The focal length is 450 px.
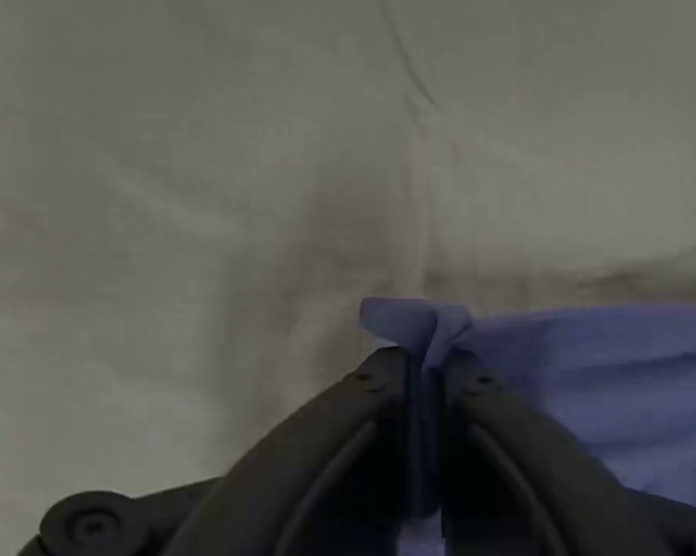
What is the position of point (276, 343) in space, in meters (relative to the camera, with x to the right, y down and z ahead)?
(-0.036, 0.033, 0.222)

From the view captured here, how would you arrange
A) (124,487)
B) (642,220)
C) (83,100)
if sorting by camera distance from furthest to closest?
(83,100) > (642,220) > (124,487)

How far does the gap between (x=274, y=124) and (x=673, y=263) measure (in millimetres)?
269

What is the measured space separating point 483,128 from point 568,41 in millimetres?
145

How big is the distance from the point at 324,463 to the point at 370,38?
0.313m

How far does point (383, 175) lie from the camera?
0.841 feet

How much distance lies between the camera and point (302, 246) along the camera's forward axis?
0.241 m

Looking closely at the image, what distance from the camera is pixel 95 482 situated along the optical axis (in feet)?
0.643

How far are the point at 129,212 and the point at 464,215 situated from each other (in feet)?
0.647

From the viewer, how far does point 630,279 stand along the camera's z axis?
226 mm

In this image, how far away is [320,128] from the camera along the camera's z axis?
10.63 inches

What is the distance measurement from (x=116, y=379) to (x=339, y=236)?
14.3 centimetres

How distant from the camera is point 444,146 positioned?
26.4 cm

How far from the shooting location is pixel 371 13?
31.7cm

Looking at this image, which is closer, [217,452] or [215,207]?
[217,452]

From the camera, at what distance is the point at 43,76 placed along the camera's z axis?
298mm

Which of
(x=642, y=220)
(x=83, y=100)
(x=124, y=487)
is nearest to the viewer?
(x=124, y=487)

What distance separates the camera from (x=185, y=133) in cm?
27.1

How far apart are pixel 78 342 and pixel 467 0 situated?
39.1 cm

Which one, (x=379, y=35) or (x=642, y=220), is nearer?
(x=642, y=220)

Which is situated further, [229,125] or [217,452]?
[229,125]

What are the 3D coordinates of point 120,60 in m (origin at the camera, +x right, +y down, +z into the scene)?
(-0.188, -0.158, 0.301)

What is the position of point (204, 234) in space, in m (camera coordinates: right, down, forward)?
(-0.080, -0.022, 0.244)
